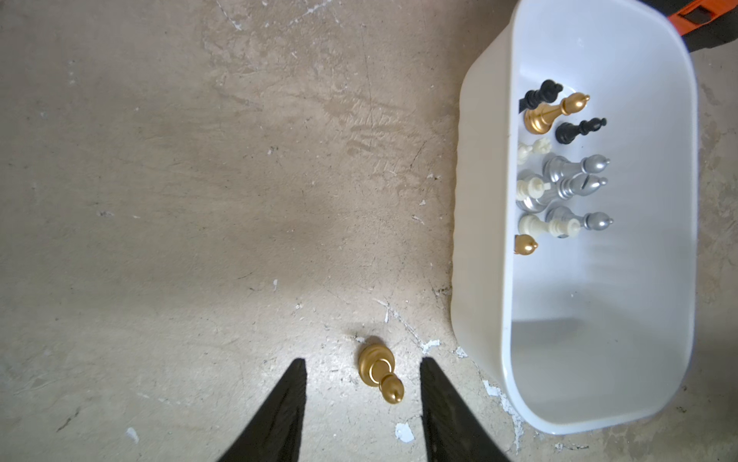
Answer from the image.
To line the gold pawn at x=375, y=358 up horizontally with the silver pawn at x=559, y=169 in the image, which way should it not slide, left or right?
left

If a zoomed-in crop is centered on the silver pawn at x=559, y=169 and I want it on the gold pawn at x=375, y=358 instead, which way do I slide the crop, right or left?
left

